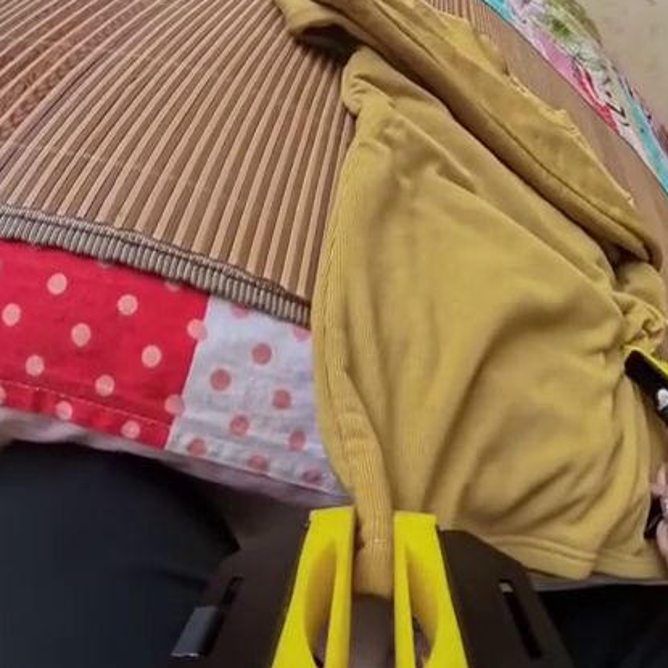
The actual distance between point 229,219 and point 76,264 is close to 0.068 meters.
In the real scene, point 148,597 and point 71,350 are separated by 0.096 meters, point to point.
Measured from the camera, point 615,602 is 0.416 meters away.
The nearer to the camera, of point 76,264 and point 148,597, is point 148,597.
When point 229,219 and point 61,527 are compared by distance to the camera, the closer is point 61,527.
